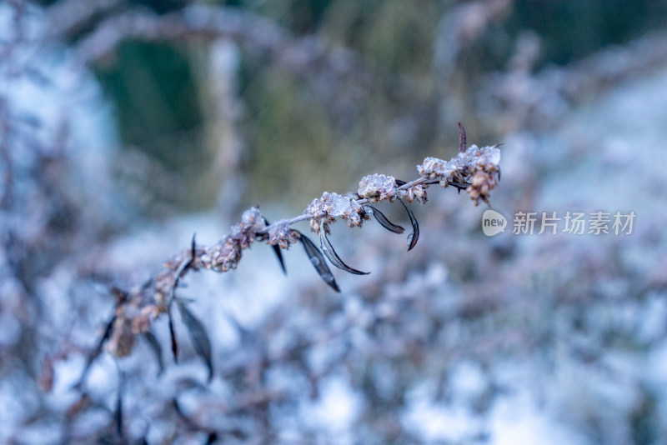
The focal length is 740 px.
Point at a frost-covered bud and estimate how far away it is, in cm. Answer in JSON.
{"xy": [333, 210], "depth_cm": 19.6}
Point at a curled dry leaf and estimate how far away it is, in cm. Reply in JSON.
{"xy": [197, 336], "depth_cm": 24.3}
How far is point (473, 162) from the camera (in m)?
0.19
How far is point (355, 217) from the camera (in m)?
0.19
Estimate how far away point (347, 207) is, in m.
0.19
